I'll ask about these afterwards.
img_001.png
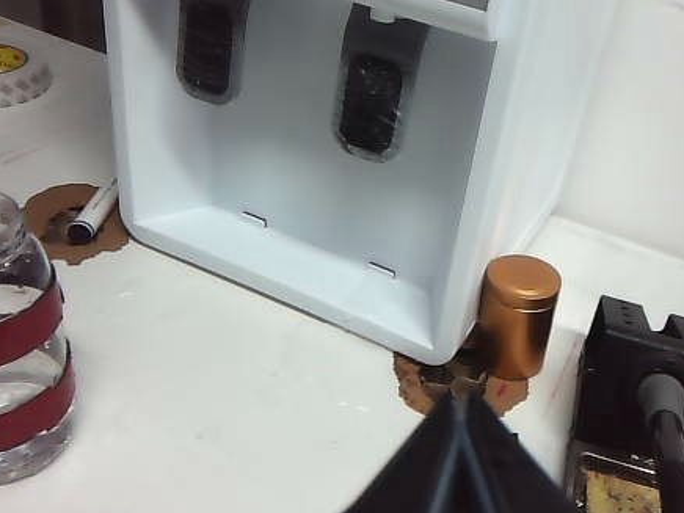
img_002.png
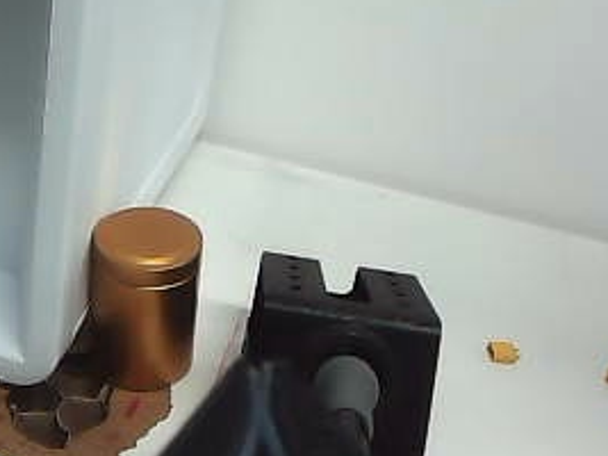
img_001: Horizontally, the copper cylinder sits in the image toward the right.
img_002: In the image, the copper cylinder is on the left.
